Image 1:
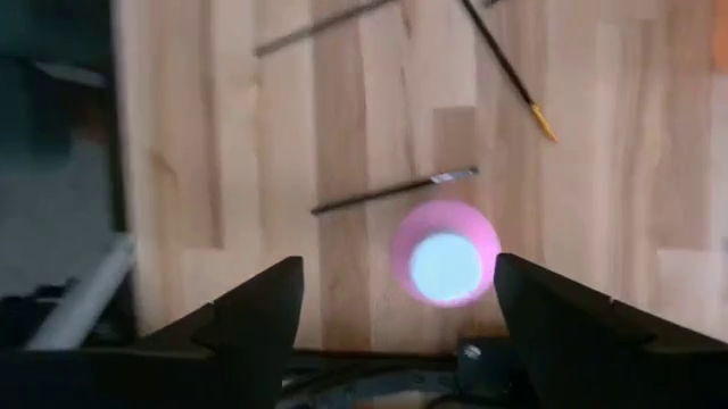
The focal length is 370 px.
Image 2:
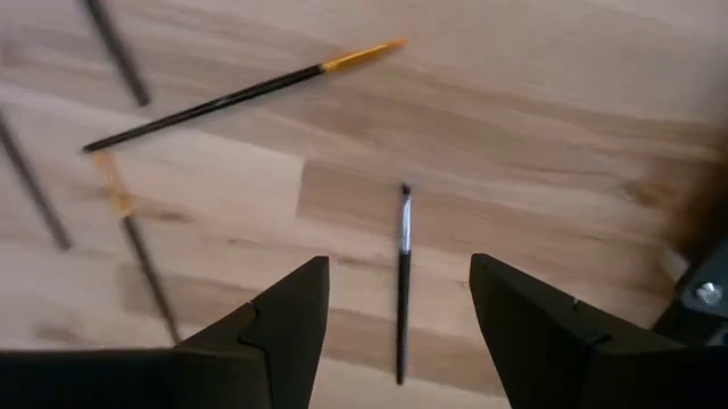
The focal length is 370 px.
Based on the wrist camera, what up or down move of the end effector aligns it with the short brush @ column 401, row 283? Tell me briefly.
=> Around 5.4 cm down, I think.
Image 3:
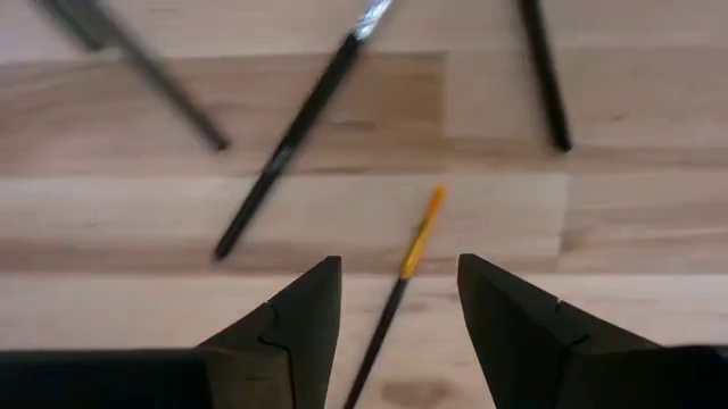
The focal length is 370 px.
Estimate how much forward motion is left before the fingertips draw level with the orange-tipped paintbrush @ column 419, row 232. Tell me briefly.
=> Around 3.9 cm forward.
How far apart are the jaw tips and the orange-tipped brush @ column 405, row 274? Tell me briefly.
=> I'd put it at 4.6 cm.
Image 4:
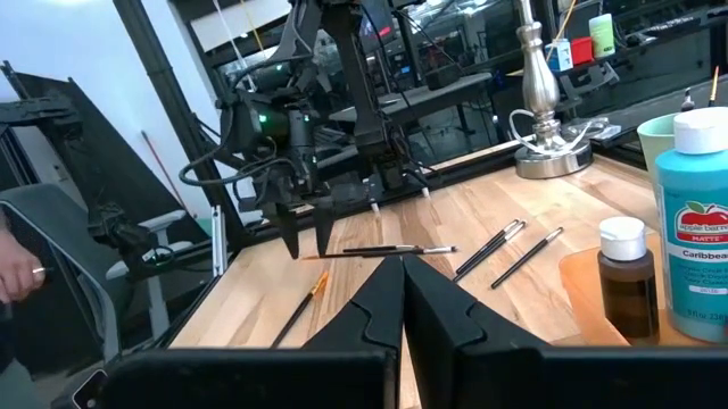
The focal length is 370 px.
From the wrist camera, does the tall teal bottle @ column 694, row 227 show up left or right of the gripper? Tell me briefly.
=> Hmm, right.
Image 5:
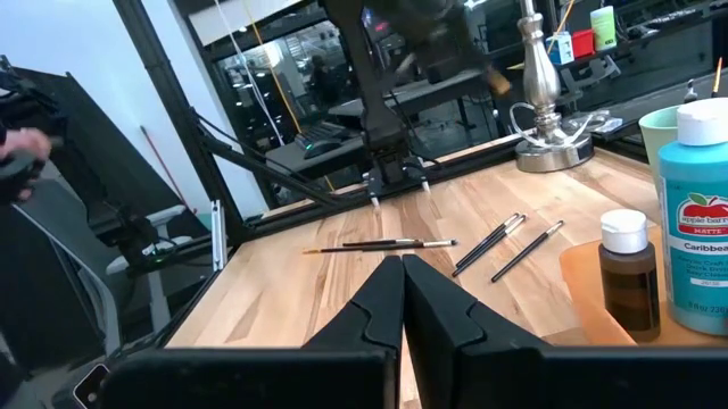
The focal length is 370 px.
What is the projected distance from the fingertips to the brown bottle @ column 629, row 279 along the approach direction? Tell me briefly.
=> Something like 12.3 cm.
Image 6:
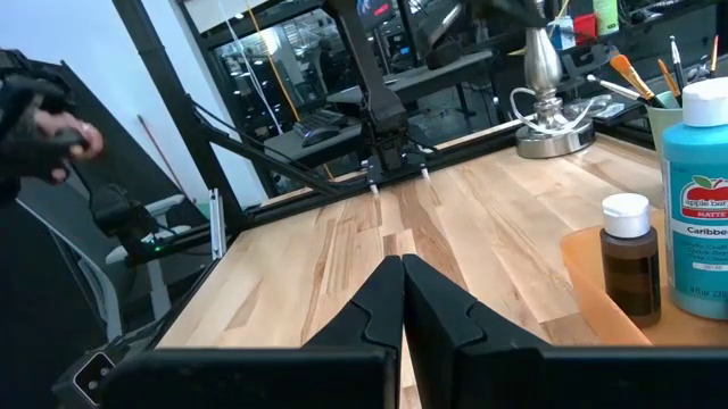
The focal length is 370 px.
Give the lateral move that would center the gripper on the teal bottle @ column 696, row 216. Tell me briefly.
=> About 19.6 cm to the right.
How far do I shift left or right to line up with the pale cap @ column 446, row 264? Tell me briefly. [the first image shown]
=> Just about 1.7 cm to the right.
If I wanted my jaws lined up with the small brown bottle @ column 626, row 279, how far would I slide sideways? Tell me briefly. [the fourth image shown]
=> Just about 16.5 cm to the right.
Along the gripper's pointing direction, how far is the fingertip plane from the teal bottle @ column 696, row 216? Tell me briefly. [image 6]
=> Roughly 12.1 cm.
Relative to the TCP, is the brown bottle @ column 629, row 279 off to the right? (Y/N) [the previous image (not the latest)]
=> Y.
